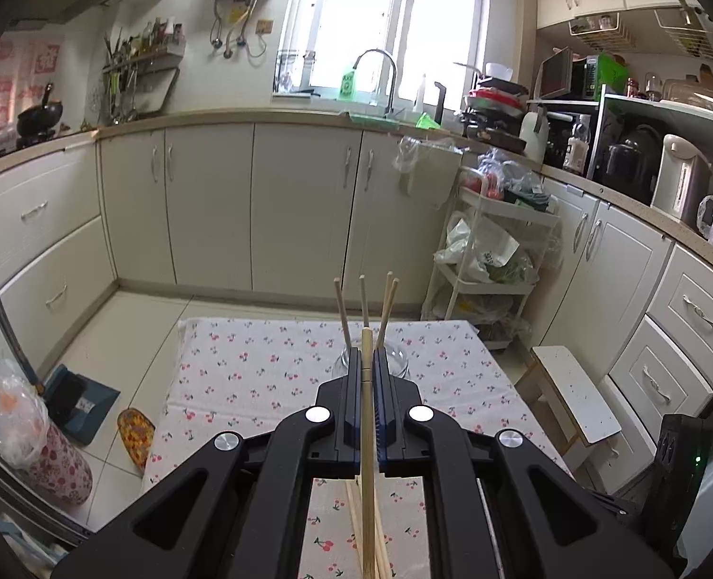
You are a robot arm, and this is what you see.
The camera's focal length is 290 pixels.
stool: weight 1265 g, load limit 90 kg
Prompt: depth check: pixel <528, 230> vs the small white stool seen at <573, 392>, which is farther
Response: pixel <528, 230>

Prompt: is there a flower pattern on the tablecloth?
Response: yes, small flowers

Prompt: Please report the distance between the lens and pixel <434, 92>. Give it in mm. Roughly is fine.
Response: 1284 mm

Prompt: How far is the white trolley seen at <493, 263> from me, looking through this camera? Give it in mm. Roughly is fine.
Response: 846 mm

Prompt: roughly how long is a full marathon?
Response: about 42.2 km

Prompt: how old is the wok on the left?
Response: can't tell from the photo

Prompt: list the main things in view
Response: cabinets, sink tap, window, wok, rolling rack, stool, floral tablecloth, wooden sticks, dustpan, black gripper

Prompt: Tell me how far into the scene pixel <475, 390> sits, measured from the camera. Give it in mm. Roughly is fine.
Response: 404 mm

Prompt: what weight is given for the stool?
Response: 1265 g

